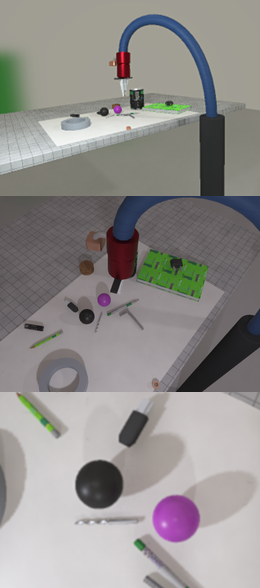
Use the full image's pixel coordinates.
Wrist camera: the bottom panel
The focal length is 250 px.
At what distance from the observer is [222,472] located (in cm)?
21.8

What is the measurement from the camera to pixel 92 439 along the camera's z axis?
0.810 ft

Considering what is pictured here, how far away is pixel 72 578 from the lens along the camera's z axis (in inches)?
9.52

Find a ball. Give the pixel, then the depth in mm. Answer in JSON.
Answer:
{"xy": [175, 519], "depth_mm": 185}

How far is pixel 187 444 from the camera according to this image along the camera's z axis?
0.227 m

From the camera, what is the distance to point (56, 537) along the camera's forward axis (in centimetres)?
24.8

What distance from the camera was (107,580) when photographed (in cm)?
23.4

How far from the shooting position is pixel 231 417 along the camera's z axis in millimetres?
220

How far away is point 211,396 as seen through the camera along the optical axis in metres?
0.225

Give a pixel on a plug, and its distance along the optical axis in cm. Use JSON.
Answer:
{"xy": [135, 424], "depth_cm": 22.6}

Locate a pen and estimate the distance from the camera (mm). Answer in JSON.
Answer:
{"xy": [172, 576], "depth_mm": 214}
